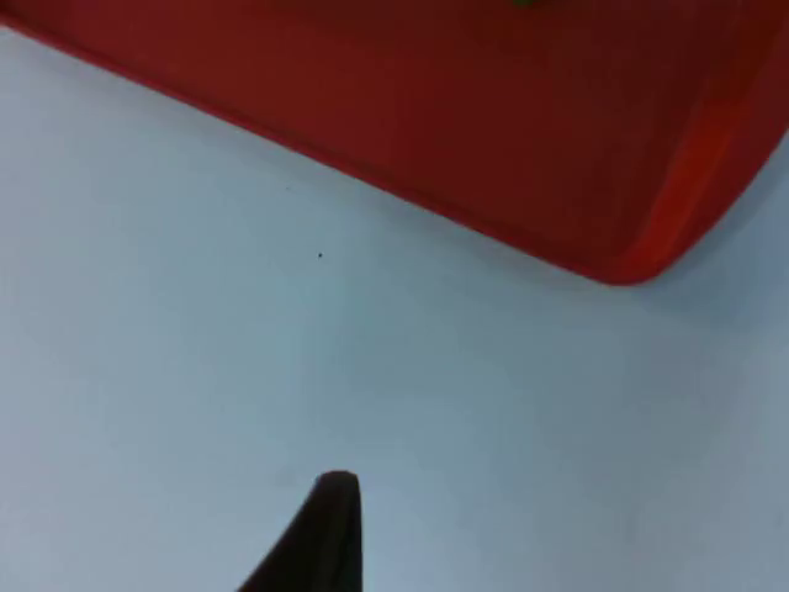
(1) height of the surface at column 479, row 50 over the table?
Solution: about 0.0 inches
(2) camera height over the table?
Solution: about 12.8 inches
